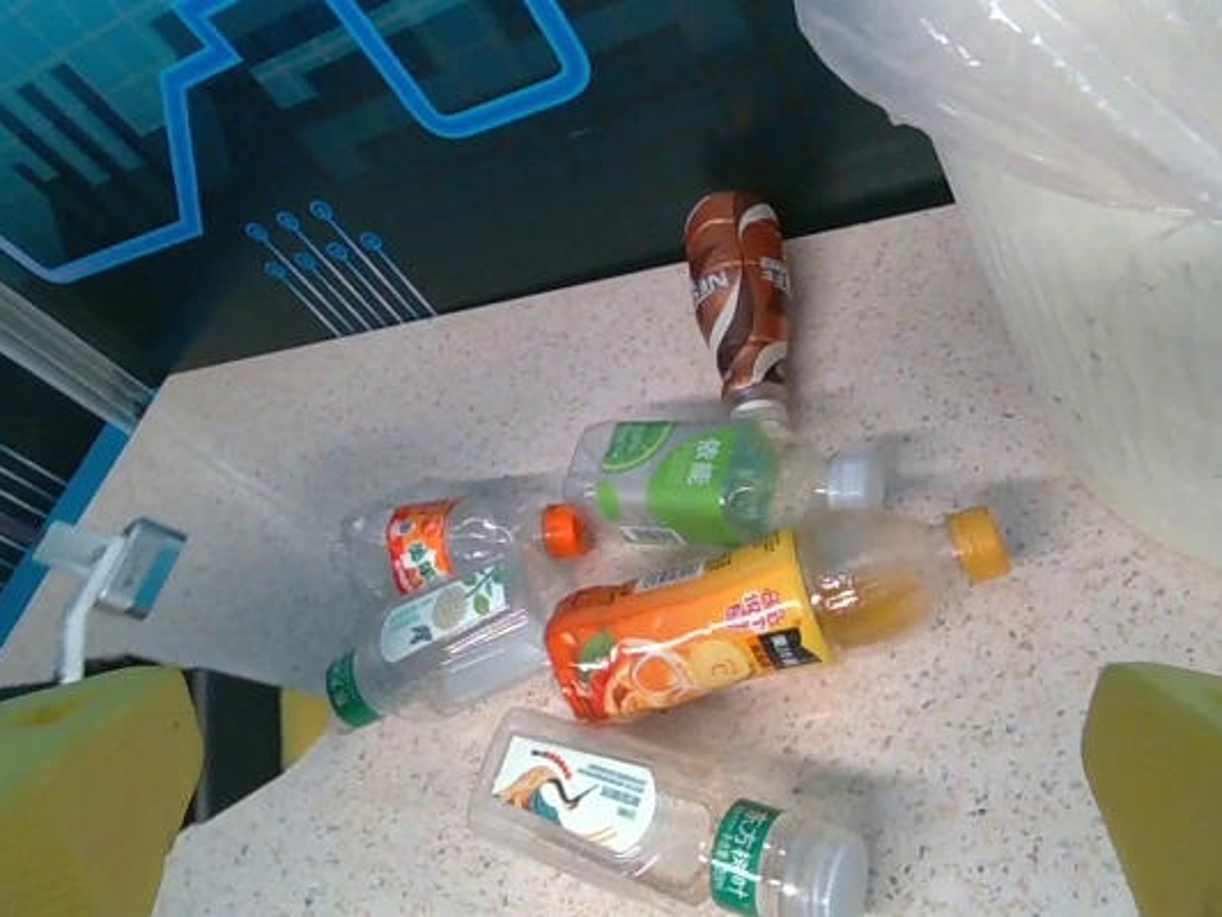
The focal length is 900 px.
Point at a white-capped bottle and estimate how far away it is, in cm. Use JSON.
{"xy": [720, 483], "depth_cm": 43.0}
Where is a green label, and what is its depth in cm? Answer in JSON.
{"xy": [357, 706], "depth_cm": 47.5}
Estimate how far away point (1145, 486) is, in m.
0.34
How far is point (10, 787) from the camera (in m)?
0.07
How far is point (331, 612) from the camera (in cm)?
58.6
